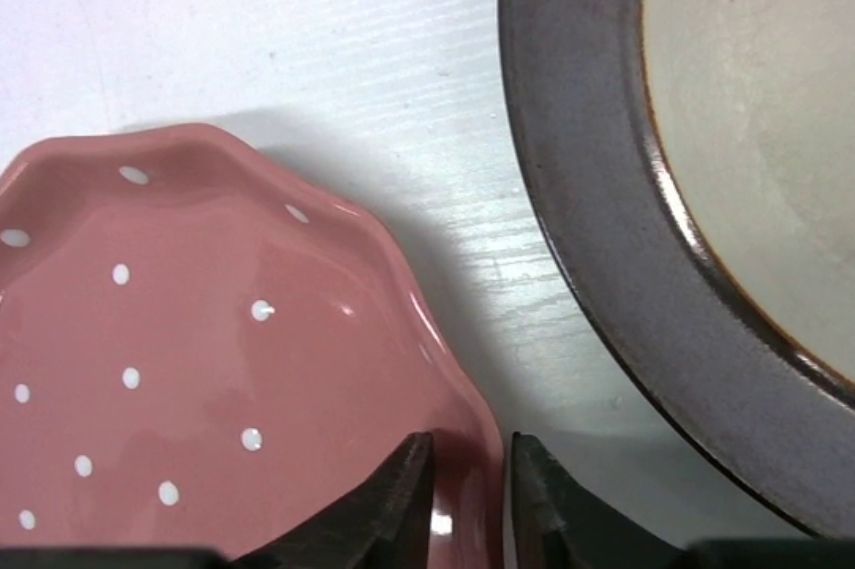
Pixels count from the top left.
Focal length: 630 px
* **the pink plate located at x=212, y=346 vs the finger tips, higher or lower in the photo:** higher
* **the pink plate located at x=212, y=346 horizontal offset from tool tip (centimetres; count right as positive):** -6.9
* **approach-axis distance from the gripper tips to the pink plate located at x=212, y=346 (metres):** 0.027
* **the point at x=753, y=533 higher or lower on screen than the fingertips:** lower
